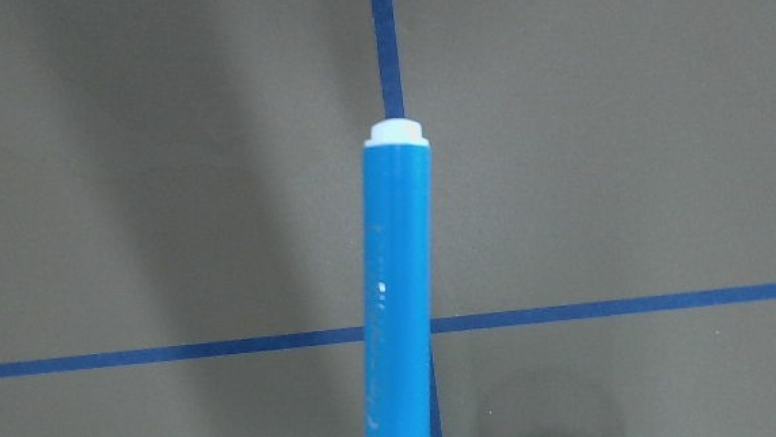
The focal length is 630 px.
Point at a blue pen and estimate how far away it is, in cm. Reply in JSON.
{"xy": [398, 148], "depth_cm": 12.4}
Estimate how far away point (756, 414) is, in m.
0.377
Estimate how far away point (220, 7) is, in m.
0.301
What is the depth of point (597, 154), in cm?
31.9
